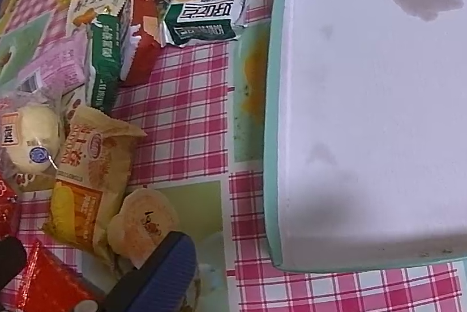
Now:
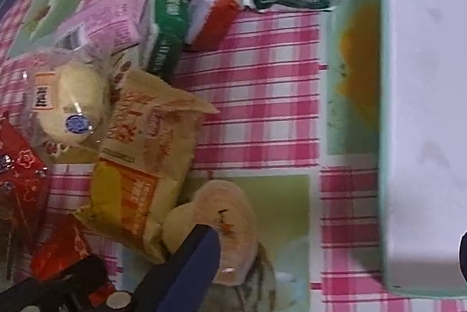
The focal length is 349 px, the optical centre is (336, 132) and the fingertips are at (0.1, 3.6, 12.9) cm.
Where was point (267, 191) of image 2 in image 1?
[187, 196]
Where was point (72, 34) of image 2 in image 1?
[31, 78]
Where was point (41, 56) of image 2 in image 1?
[6, 99]
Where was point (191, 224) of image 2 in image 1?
[124, 225]
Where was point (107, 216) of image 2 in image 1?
[64, 226]
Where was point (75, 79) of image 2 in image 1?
[34, 117]
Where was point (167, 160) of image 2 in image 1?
[107, 177]
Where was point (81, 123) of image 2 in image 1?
[42, 154]
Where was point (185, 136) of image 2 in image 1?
[121, 158]
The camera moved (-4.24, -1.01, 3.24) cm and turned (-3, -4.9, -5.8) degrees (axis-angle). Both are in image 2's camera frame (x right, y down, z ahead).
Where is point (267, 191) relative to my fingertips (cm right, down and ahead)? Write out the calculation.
Match in image 1: (187, 196)
Lens distortion: too large to triangulate
Estimated depth ≈ 18.2 cm
Right of the camera ≈ -3.7 cm
Down from the camera ≈ 3.2 cm
From the fingertips = (right, down, depth) - fingertips = (-3.7, 3.2, 18.2) - (0.1, 3.6, 12.9) = (-3.8, -0.4, 5.3) cm
Is that point where the fingertips would close? no
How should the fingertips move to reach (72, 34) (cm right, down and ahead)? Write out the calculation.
Match in image 1: (31, 78)
Lens distortion: too large to triangulate
Estimated depth ≈ 20.6 cm
Right of the camera ≈ -20.5 cm
Down from the camera ≈ -7.6 cm
From the fingertips = (right, down, depth) - fingertips = (-20.5, -7.6, 20.6) - (0.1, 3.6, 12.9) = (-20.6, -11.2, 7.7) cm
Is that point where the fingertips would close? no
